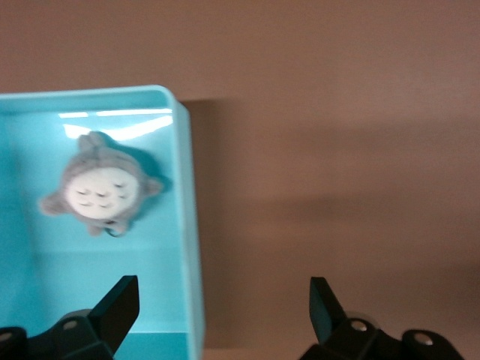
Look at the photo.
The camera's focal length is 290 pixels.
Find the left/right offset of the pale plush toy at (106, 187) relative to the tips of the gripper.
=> 12.6 cm to the left
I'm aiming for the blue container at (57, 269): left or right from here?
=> Left
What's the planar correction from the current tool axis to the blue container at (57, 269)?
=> 23.6 cm to the left and 7.2 cm down
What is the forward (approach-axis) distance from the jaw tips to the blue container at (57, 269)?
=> Approx. 21.3 cm
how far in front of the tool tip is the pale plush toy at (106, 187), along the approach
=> Approx. 12.9 cm
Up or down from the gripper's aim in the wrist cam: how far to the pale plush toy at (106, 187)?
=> 4.7 cm up
